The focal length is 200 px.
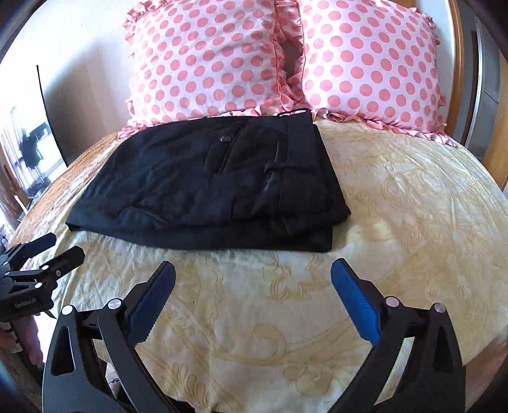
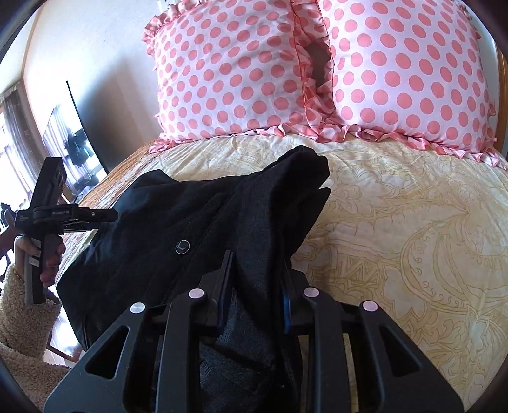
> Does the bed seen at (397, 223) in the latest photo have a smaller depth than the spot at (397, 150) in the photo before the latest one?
Yes
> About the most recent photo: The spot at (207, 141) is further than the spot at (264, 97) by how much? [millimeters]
99 mm
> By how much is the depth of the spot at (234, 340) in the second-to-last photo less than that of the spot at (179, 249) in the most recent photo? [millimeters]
74 mm
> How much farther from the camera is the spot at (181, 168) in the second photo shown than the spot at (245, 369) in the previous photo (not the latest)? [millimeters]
276 mm
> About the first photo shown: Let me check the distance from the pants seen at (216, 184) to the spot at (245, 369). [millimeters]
149 mm
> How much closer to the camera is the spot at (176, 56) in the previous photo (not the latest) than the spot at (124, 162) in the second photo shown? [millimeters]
222 mm
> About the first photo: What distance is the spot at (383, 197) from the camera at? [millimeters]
182 mm
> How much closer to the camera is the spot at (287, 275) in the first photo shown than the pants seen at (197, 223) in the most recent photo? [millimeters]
61 mm
